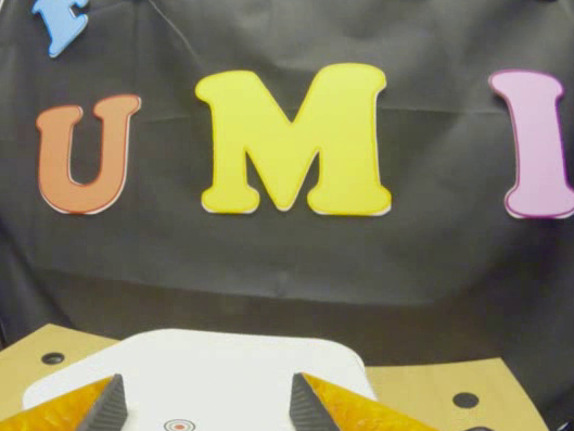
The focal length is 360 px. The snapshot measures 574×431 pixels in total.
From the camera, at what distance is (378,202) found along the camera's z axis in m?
0.573

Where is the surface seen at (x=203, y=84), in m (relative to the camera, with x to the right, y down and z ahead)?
(-0.149, -0.289, 0.607)

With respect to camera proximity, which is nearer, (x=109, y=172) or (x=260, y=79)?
(x=260, y=79)

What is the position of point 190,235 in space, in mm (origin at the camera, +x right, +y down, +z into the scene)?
(-187, 43, 651)

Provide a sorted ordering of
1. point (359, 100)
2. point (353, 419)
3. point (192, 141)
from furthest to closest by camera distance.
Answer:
point (192, 141)
point (359, 100)
point (353, 419)

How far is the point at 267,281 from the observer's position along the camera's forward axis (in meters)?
0.634

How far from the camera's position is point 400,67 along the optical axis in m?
0.540

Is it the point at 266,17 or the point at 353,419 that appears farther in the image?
the point at 266,17

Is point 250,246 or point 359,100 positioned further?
point 250,246

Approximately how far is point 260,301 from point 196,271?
0.143 meters

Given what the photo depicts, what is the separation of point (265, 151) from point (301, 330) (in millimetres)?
385

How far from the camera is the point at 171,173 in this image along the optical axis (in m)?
0.643

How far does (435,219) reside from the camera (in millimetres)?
552

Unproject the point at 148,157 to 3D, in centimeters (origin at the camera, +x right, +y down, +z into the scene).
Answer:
(-27.6, -13.6, 64.8)

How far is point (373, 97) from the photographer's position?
55.4 centimetres

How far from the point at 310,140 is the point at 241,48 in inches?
9.70

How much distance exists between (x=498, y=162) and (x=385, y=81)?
248 millimetres

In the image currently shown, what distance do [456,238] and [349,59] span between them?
1.285 ft

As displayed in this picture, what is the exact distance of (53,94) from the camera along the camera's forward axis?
66.6 cm

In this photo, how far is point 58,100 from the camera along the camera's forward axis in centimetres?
66.5

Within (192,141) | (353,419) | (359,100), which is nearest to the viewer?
(353,419)

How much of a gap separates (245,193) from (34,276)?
64.7 centimetres

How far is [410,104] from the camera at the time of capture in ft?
1.781
